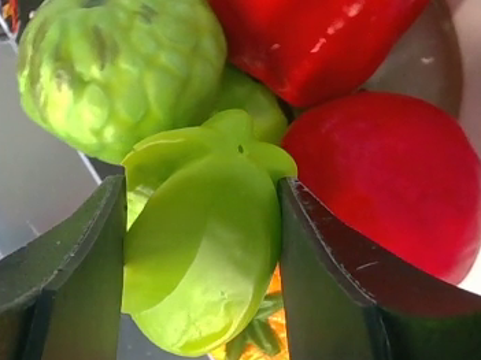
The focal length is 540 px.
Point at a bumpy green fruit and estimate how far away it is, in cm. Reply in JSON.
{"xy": [124, 51], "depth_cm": 16.7}
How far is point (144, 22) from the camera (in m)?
0.17
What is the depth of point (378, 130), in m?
0.17
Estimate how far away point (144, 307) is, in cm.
13.9
